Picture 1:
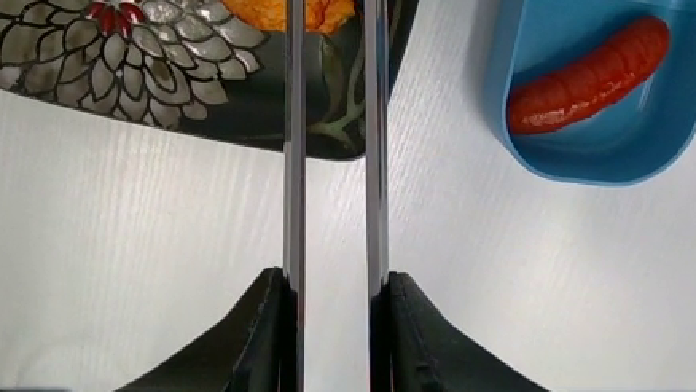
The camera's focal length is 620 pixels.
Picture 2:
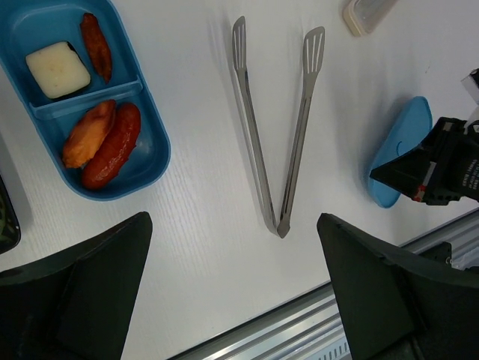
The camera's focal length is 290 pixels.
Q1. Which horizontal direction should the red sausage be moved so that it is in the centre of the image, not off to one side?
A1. Right.

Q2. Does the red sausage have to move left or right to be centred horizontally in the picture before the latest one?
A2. Left.

